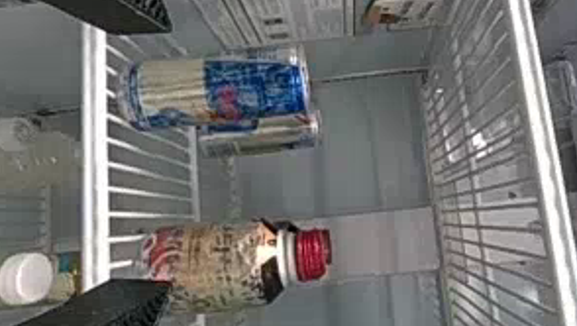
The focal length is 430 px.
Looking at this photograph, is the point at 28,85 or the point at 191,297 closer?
the point at 191,297

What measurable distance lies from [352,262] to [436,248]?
0.115m

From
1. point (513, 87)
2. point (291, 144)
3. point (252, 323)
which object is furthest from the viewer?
point (252, 323)

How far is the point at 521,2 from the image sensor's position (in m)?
0.253

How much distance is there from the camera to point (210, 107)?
0.307 metres

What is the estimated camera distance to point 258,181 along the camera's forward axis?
0.622 m

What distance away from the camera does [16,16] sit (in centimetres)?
38.1

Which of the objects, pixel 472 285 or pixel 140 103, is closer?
pixel 140 103

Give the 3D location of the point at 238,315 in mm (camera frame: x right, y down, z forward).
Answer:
(-64, 201, 575)

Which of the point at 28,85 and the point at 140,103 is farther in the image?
the point at 28,85

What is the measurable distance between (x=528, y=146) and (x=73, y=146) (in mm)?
459

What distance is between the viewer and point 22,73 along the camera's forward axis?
19.91 inches

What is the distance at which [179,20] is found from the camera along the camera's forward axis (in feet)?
1.323

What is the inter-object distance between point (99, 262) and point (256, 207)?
35.6 cm

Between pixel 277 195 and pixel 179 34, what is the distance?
27.2 cm

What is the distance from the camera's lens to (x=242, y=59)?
30.0 cm

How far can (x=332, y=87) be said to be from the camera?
615 mm

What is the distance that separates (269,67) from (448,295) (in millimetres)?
416

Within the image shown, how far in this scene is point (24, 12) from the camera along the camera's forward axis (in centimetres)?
37.7

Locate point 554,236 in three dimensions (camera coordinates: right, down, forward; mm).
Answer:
(154, 43, 234)

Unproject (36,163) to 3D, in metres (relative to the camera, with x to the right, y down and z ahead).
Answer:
(-0.249, 0.001, 0.446)

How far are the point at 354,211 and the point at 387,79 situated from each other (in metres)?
0.195

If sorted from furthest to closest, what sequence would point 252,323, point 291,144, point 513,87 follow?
point 252,323 → point 291,144 → point 513,87
